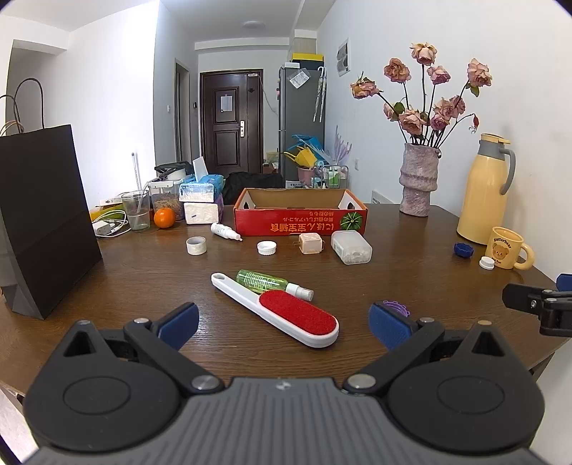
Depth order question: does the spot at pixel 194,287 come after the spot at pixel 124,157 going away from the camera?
No
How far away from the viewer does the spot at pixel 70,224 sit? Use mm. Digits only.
435
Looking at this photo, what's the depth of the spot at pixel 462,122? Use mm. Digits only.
848
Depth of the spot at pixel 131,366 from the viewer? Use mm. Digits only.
58
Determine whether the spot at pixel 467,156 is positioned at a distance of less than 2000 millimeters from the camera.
Yes
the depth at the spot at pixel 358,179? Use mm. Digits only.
2174
